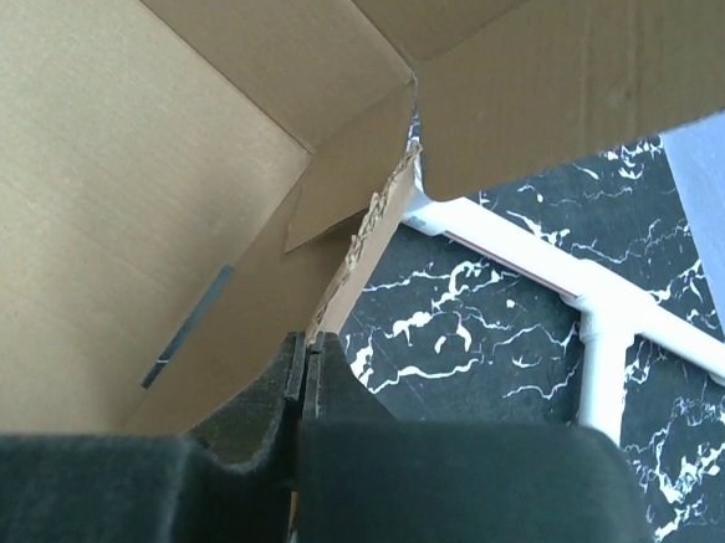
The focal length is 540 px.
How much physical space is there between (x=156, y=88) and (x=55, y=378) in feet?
0.39

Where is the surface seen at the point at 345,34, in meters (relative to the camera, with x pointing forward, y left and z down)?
(0.188, 0.006, -0.083)

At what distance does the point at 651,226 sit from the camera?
472mm

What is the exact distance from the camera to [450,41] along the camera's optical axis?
174 millimetres

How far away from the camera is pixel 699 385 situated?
460mm

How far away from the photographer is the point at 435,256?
336mm

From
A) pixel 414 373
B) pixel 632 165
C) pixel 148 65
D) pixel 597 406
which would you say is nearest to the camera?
pixel 148 65

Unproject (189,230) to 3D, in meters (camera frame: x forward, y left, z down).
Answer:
(0.219, 0.071, -0.017)

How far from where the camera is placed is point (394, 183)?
15.7cm

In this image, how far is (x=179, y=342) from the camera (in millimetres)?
217

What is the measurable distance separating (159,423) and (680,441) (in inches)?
16.06

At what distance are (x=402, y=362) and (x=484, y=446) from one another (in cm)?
27.6

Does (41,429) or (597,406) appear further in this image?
(597,406)

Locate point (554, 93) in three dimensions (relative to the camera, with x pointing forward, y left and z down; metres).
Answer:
(0.139, -0.048, -0.045)

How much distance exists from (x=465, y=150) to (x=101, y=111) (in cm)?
13.8

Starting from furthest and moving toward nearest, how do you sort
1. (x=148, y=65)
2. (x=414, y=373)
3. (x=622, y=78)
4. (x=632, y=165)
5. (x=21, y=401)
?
(x=632, y=165), (x=414, y=373), (x=148, y=65), (x=21, y=401), (x=622, y=78)

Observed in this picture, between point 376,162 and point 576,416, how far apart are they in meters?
0.27

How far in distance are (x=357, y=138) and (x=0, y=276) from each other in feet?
0.45

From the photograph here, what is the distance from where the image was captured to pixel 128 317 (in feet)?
0.67

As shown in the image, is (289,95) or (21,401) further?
(289,95)

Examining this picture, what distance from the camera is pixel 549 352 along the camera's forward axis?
37.1 centimetres

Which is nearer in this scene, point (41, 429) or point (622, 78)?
point (622, 78)

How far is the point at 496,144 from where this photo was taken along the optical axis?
0.15 m
